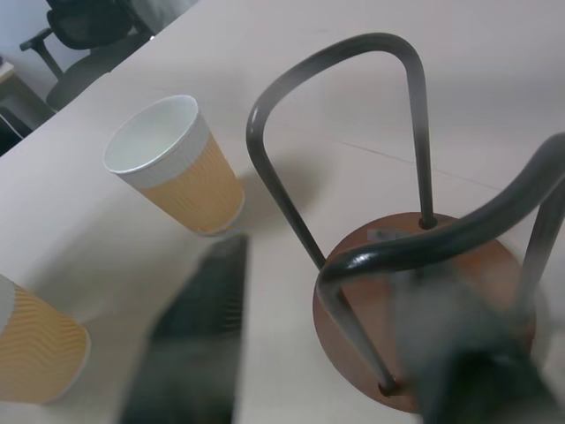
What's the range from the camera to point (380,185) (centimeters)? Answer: Looks like 25.0 centimeters.
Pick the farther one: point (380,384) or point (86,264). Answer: Point (86,264) is the farther one.
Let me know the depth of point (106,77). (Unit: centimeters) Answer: Depth: 64.1 centimeters.
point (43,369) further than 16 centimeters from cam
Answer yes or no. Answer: yes
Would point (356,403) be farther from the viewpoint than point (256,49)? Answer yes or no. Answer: no
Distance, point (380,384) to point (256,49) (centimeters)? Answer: The distance is about 43.9 centimeters.
